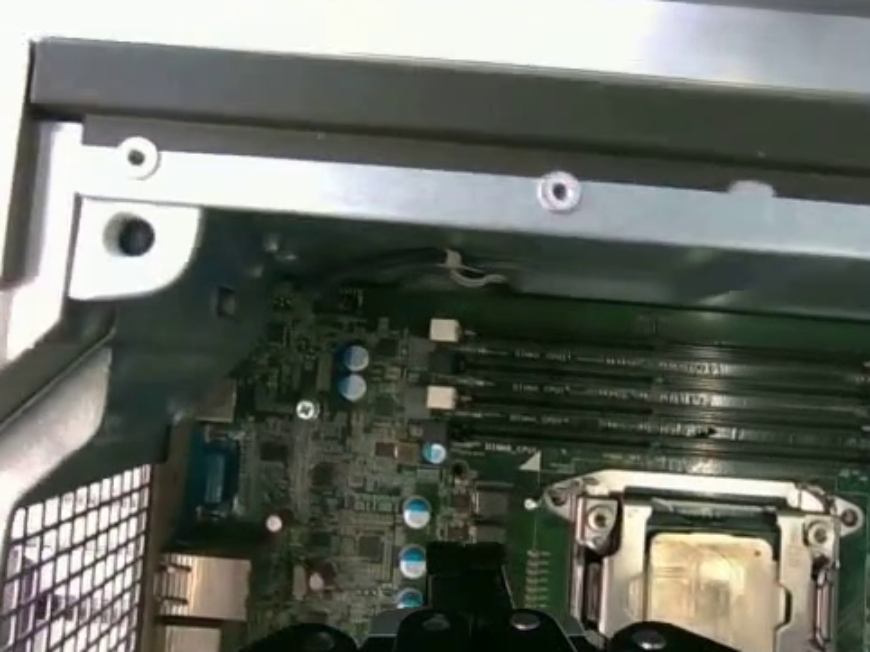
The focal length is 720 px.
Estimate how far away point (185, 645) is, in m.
0.195
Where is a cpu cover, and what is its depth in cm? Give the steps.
Position in the image: (695, 493)
Opposite edges: (570, 535), (834, 584)
Size in pixels = √((834 - 570)² + (584 - 535)²) = 269 px
Actual size ≈ 8.4 cm
Distance from the camera = focal length · actual size / size in pixels = 720 · 8.4 / 269 = 22.5 cm
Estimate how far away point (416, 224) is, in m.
0.085
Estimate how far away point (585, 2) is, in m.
0.268
